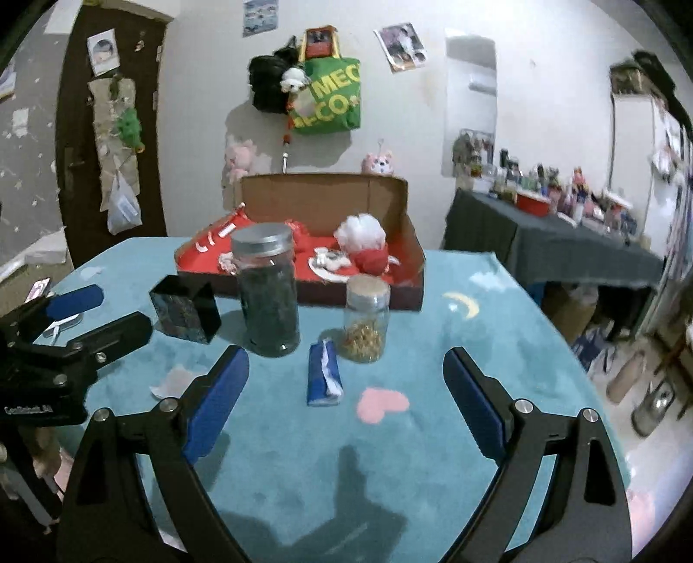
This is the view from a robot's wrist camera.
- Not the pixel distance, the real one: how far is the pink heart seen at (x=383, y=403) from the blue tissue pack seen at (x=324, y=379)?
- 2.2 inches.
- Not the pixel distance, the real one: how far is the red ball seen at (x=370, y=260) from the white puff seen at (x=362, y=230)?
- 3.2 inches.
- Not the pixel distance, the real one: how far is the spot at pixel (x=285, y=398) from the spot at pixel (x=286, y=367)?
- 1.5 inches.
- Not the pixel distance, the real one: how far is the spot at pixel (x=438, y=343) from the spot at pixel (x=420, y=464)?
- 5.9 inches.
